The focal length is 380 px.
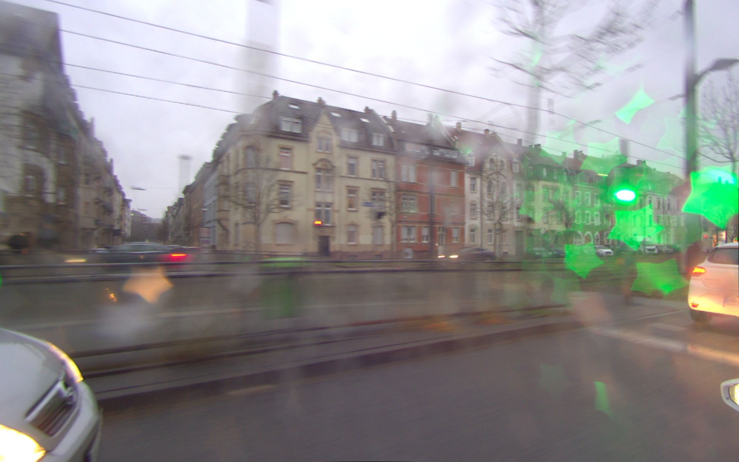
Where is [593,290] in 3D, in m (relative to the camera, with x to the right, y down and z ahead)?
(6.52, 1.60, 11.17)

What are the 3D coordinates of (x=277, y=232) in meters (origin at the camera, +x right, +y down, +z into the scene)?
(-9.40, -0.16, 37.58)

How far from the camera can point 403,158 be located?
45.1 m

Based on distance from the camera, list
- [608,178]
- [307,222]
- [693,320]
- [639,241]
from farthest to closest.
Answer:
[639,241]
[307,222]
[608,178]
[693,320]

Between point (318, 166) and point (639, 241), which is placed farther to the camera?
point (639, 241)

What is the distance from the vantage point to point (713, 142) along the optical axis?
47.6 ft

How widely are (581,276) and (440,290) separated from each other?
41.4 feet

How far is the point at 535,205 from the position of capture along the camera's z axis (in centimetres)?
5783

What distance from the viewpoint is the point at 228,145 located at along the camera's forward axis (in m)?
40.9

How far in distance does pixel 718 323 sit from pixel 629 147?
4.57 m

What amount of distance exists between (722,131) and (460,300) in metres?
14.9

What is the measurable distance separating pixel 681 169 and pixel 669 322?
689 centimetres

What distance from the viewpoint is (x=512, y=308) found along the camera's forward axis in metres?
6.78

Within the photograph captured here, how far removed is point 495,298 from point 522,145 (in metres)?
3.45

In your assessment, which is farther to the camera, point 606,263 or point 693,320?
point 606,263

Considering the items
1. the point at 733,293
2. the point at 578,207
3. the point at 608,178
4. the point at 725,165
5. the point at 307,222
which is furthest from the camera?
the point at 578,207

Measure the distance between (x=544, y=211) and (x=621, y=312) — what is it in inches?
2210

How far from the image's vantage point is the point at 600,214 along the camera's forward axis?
6679cm

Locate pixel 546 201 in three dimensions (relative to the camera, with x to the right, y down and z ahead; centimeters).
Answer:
(2702, -477, 5878)

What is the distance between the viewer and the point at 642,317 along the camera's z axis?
677cm

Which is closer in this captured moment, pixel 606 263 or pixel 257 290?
pixel 257 290

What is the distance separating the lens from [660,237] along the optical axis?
78285 mm

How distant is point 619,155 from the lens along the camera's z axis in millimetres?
9219
